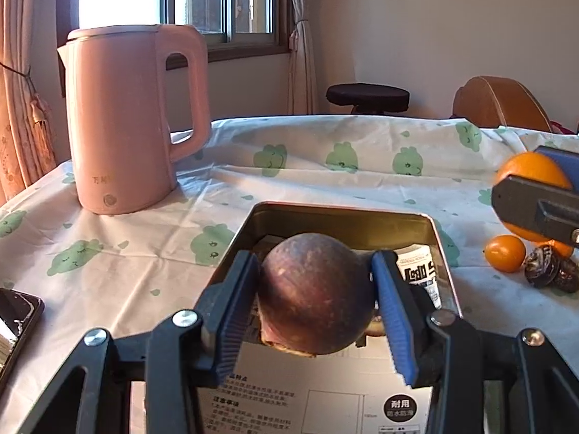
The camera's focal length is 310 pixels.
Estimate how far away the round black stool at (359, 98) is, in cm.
216.3
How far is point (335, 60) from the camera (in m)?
2.548
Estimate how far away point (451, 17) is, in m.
2.088
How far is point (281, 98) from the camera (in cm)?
230.3
